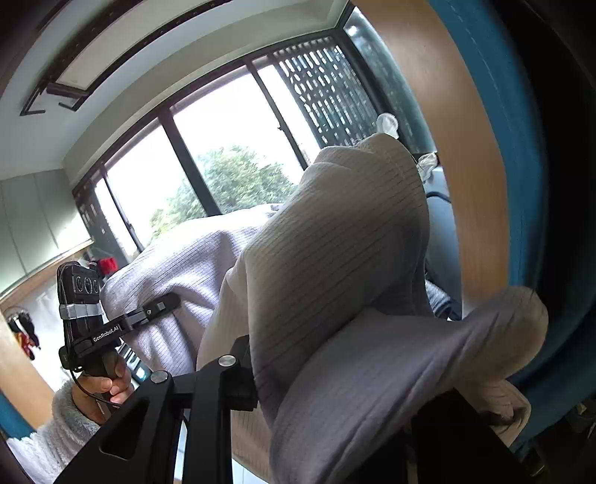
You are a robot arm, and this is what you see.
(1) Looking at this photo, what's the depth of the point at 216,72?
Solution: I'd estimate 4.1 ft.
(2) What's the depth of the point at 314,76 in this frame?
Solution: It's about 4.2 ft away.
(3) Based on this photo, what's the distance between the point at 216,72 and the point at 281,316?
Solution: Looks like 6.2 ft.
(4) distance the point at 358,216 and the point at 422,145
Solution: Just about 5.0 ft.
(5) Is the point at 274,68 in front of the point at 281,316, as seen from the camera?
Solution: No.
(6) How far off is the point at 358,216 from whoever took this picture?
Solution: The depth is 0.3 ft.
